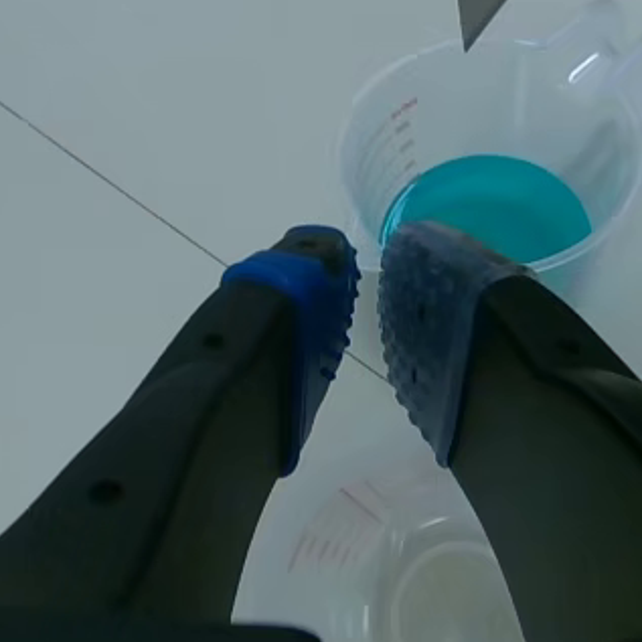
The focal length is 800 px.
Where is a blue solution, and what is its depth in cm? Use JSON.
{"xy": [505, 201], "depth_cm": 30.7}
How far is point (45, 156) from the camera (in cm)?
40.4
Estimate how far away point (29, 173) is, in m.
0.402
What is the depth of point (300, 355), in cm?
13.3
